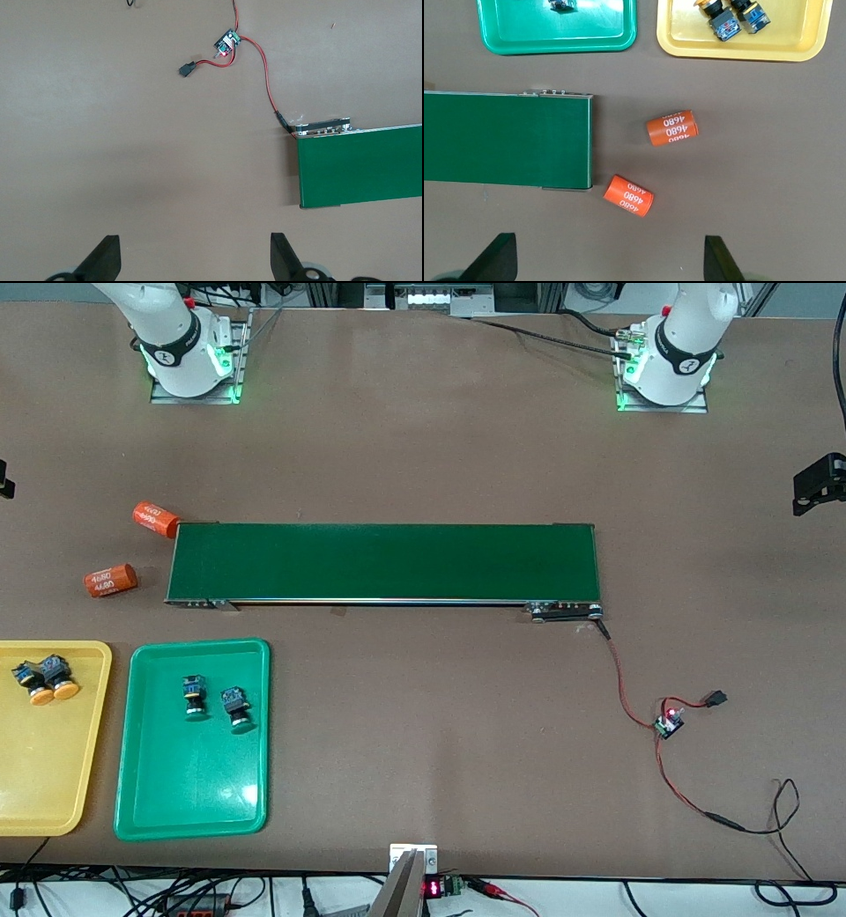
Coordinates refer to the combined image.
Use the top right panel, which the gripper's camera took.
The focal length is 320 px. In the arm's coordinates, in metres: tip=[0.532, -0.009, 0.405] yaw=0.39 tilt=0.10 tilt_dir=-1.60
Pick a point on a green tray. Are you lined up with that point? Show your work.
Green tray: at (600, 19)
Going straight down, the gripper lands at: (635, 111)
Offset right in the image ~ -0.056 m
Offset up in the image ~ 0.156 m
Image right, in the arm's axes = (cos(yaw), sin(yaw)) = (cos(0.39), sin(0.39)) = (0.925, 0.380)
Image up, in the arm's axes = (-sin(yaw), cos(yaw)) = (-0.380, 0.925)
Move = offset right * image right + offset up * image up = -0.056 * (0.925, 0.380) + 0.156 * (-0.380, 0.925) = (-0.111, 0.123) m
Goal = tip + move = (0.532, -0.009) + (-0.111, 0.123) = (0.421, 0.114) m
Distance to move = sqrt((-0.111)**2 + 0.123**2) = 0.166 m
Lined up (within 0.02 m)? 0.166 >= 0.02, so no
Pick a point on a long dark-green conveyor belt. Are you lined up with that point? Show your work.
Long dark-green conveyor belt: at (476, 135)
Going straight down, the gripper lands at: (635, 111)
Offset right in the image ~ -0.254 m
Offset up in the image ~ -0.024 m
Image right, in the arm's axes = (cos(yaw), sin(yaw)) = (cos(0.39), sin(0.39)) = (0.925, 0.380)
Image up, in the arm's axes = (-sin(yaw), cos(yaw)) = (-0.380, 0.925)
Move = offset right * image right + offset up * image up = -0.254 * (0.925, 0.380) + (-0.024) * (-0.380, 0.925) = (-0.226, -0.119) m
Goal = tip + move = (0.532, -0.009) + (-0.226, -0.119) = (0.306, -0.128) m
Distance to move = sqrt((-0.226)**2 + (-0.119)**2) = 0.255 m
Lined up (within 0.02 m)? 0.255 >= 0.02, so no
